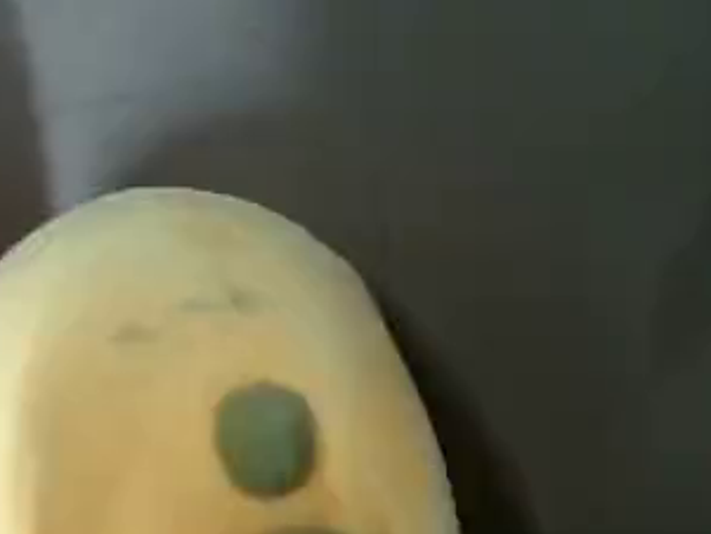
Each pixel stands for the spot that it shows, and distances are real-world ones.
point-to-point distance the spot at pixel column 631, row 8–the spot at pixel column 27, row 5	0.149m
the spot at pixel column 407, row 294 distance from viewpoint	0.249m
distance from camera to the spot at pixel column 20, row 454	0.153m
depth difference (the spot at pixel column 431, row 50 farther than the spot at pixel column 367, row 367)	0.068m
